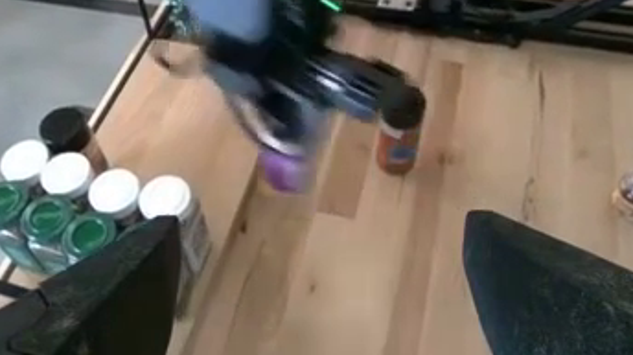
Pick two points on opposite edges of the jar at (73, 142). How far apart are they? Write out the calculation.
Real size ≈ 4.2 cm
Opposite edges: (50, 154), (92, 134)
Size in the image = sqrt((92 - 50)^2 + (154 - 134)^2) = 47 px
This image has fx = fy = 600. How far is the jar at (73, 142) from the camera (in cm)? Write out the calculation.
Depth = focal length * real size / size in the image = 600 * 4.2 / 47 = 53.6 cm
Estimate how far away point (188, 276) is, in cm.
54.8
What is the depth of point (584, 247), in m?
0.607
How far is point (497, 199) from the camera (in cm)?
65.1
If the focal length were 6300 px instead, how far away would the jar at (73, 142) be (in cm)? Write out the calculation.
Depth = focal length * real size / size in the image = 6300 * 4.2 / 47 = 563.0 cm
